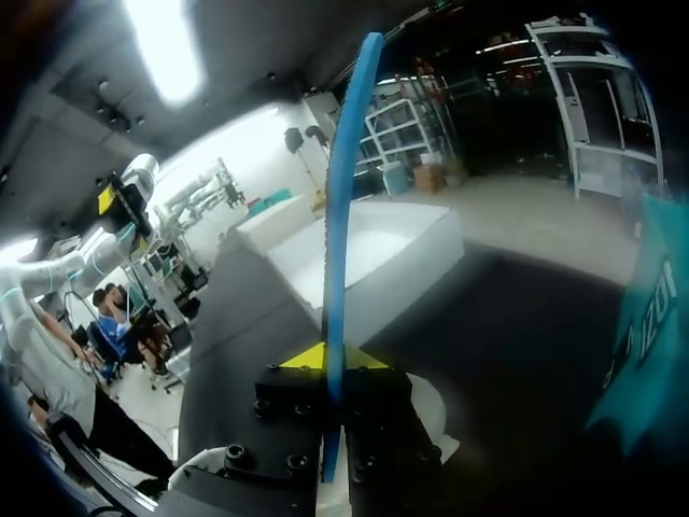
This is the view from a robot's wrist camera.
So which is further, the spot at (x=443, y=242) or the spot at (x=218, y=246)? The spot at (x=218, y=246)
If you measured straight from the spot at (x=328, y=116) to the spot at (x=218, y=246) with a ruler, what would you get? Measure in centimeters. 363 cm
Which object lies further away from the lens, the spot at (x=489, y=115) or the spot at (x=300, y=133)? The spot at (x=300, y=133)
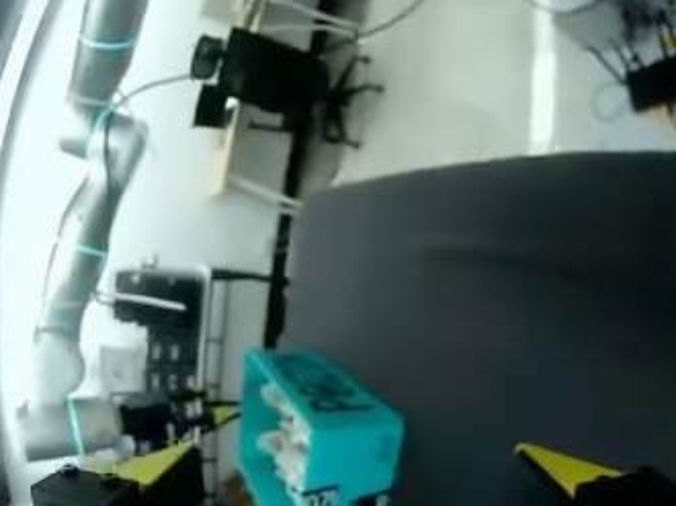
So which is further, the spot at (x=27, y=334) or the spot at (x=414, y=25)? The spot at (x=27, y=334)
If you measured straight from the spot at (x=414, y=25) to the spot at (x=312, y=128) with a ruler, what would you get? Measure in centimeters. 131 cm
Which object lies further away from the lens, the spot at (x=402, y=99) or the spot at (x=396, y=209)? The spot at (x=402, y=99)
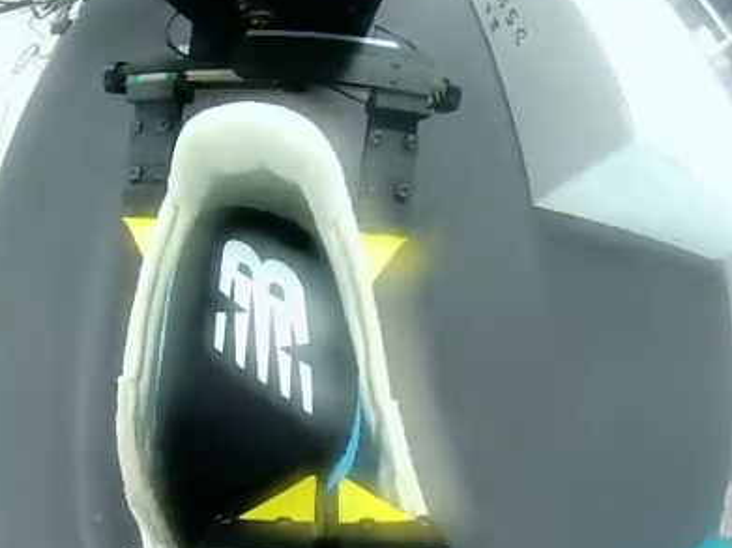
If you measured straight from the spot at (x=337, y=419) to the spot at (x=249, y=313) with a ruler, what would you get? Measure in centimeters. 4 cm
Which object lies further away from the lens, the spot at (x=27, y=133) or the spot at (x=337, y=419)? The spot at (x=27, y=133)
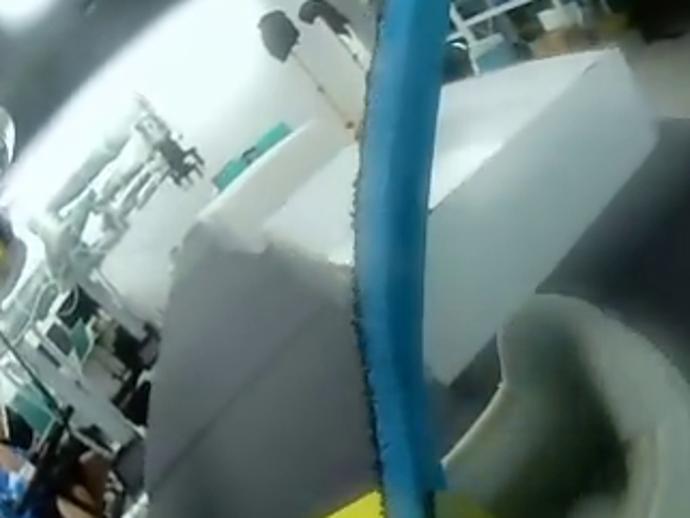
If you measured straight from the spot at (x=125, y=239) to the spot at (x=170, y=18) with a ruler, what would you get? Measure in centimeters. 228 cm
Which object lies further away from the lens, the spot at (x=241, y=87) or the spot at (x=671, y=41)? The spot at (x=241, y=87)
